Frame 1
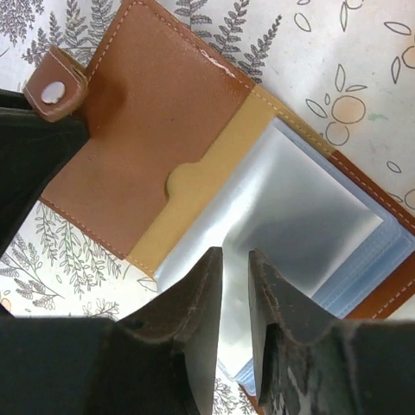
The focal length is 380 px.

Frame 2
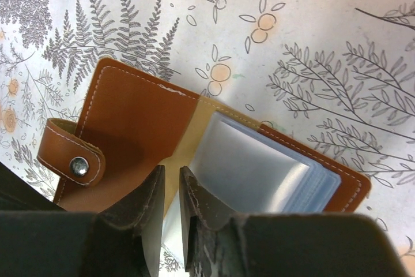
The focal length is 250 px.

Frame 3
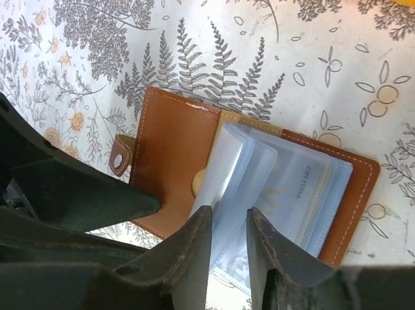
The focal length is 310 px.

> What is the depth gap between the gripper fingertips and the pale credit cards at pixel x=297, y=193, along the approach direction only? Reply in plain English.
0.008m ahead.
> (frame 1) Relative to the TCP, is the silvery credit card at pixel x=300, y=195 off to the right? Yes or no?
yes
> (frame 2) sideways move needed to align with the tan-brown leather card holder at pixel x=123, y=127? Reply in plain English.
For the tan-brown leather card holder at pixel x=123, y=127: 0.027m left.
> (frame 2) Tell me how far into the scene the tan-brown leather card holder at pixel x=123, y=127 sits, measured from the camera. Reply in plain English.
Looks like 0.137m.
